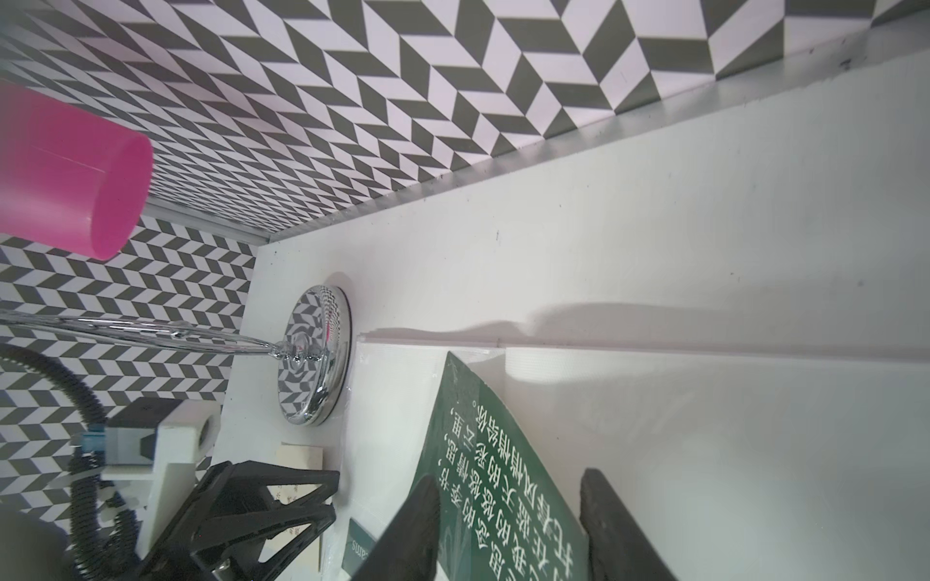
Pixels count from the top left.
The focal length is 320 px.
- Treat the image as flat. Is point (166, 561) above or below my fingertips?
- below
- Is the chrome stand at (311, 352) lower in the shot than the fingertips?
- no
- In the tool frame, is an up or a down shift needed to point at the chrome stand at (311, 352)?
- down
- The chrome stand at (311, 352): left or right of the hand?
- left
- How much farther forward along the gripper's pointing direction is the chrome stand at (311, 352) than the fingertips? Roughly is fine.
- about 9 in
